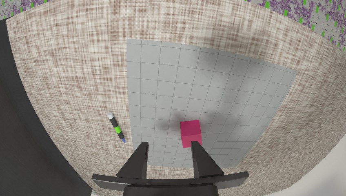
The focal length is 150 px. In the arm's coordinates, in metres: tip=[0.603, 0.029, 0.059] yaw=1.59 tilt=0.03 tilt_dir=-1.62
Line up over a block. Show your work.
Block: at (190, 132)
Going straight down, the gripper lands at: (171, 83)
Error right in the picture ≈ 0.036 m
Error up in the picture ≈ -0.087 m
Picture right, in the arm's axes = (cos(yaw), sin(yaw)) = (cos(1.59), sin(1.59)) = (-0.019, 1.000)
Picture up, in the arm's axes = (-sin(yaw), cos(yaw)) = (-1.000, -0.019)
Move = error right * picture right + error up * picture up = 0.036 * (-0.019, 1.000) + (-0.087) * (-1.000, -0.019) = (0.086, 0.038) m
New position = tip + move = (0.603, 0.029) + (0.086, 0.038) = (0.689, 0.067) m
Length of the move = sqrt(0.086^2 + 0.038^2) = 0.094 m
Lined up before the move (within 0.02 m)? 0.094 >= 0.02, so no
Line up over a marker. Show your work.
Marker: at (116, 126)
Going straight down, the gripper lands at: (171, 83)
Error right in the picture ≈ -0.116 m
Error up in the picture ≈ -0.098 m
Picture right, in the arm's axes = (cos(yaw), sin(yaw)) = (cos(1.59), sin(1.59)) = (-0.019, 1.000)
Picture up, in the arm's axes = (-sin(yaw), cos(yaw)) = (-1.000, -0.019)
Move = error right * picture right + error up * picture up = -0.116 * (-0.019, 1.000) + (-0.098) * (-1.000, -0.019) = (0.100, -0.114) m
New position = tip + move = (0.603, 0.029) + (0.100, -0.114) = (0.703, -0.085) m
Length of the move = sqrt(0.100^2 + (-0.114)^2) = 0.152 m
Lined up before the move (within 0.02 m)? 0.152 >= 0.02, so no
